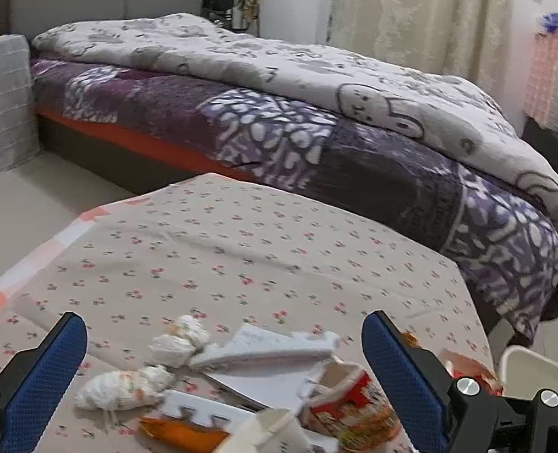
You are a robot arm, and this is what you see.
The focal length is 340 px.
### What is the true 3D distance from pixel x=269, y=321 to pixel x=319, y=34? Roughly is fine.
Around 2.67 m, point to point.

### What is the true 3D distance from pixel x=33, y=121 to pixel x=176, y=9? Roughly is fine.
Around 1.35 m, point to point.

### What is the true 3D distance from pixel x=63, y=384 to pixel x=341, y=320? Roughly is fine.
Around 0.34 m, point to point.

